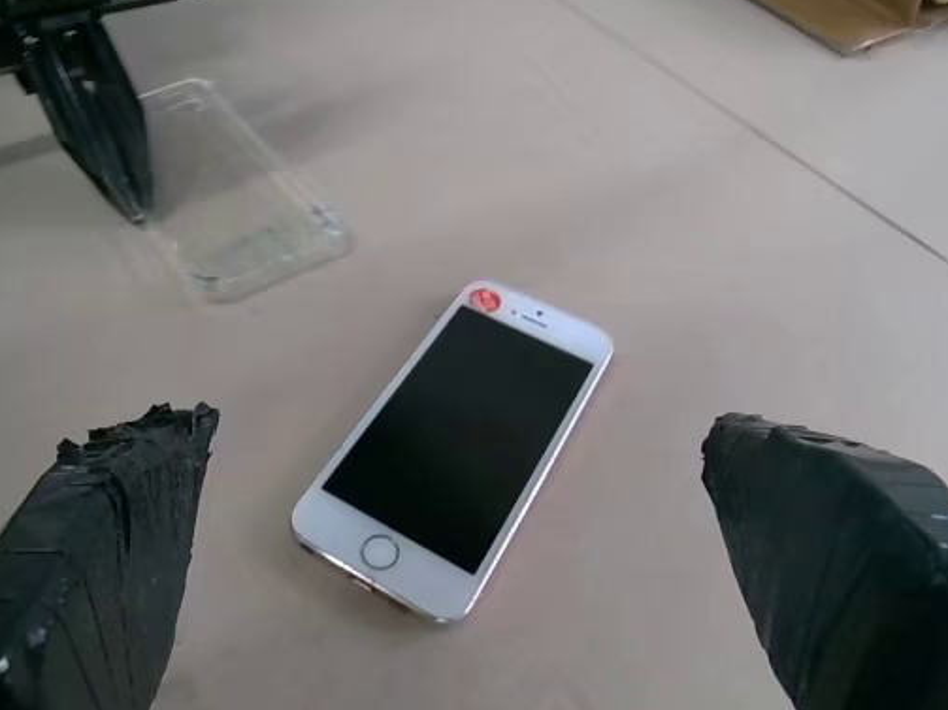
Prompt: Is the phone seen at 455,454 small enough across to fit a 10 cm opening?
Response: yes

